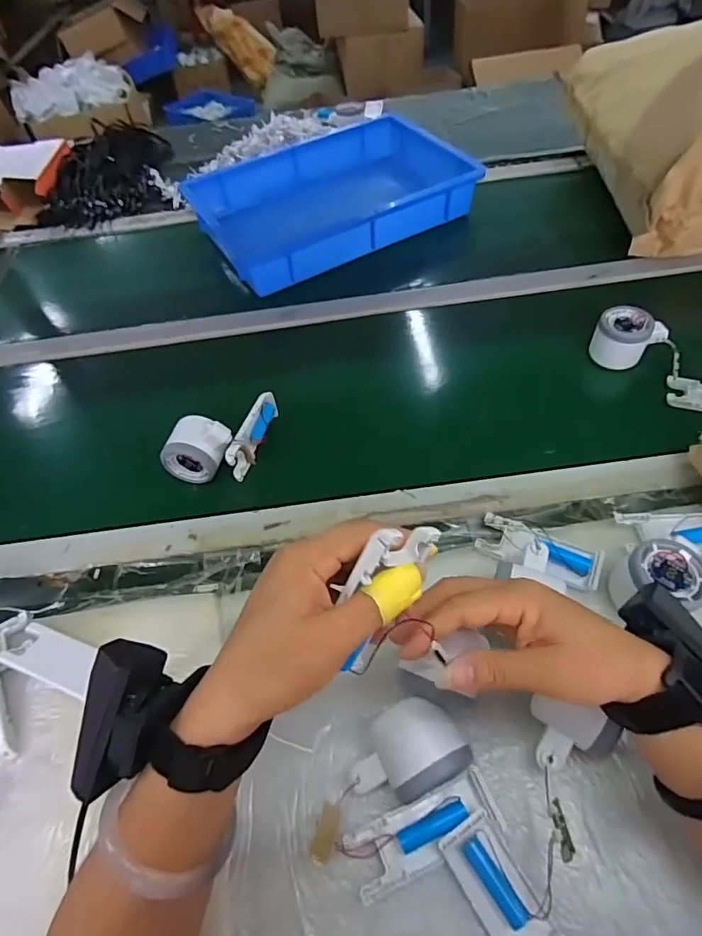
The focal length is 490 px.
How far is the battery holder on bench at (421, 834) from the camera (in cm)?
33.9
